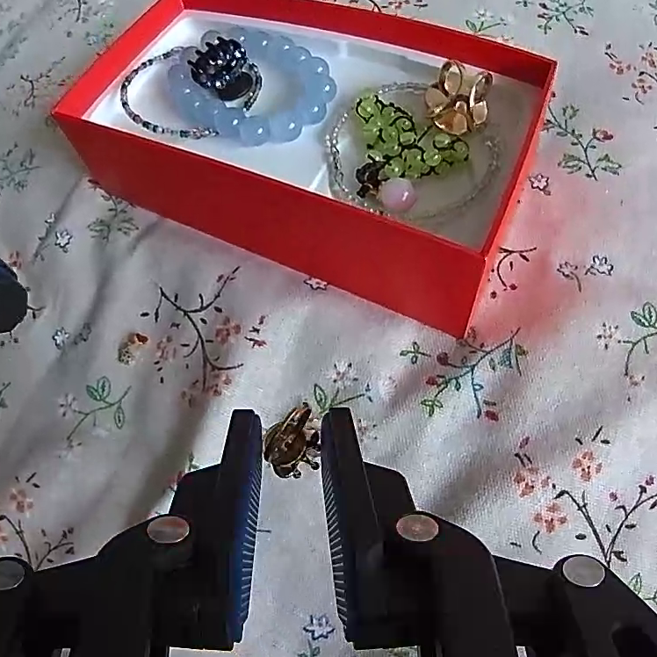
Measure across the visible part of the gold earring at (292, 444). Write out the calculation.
True span ≈ 2.4 cm
Edge pixels: (291, 477), (294, 408)
Span in pixels = √((294 − 291)² + (477 − 408)²) = 69 px
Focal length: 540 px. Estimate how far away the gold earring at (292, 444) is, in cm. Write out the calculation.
Distance from the camera = focal length × true span ÷ span in pixels = 540 × 2.4 ÷ 69 = 18.8 cm
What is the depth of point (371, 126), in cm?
18.3
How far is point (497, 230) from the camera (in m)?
0.139
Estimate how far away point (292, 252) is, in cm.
19.4
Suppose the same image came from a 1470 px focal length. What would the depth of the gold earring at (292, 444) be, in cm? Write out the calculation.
Distance from the camera = focal length × true span ÷ span in pixels = 1470 × 2.4 ÷ 69 = 51.1 cm
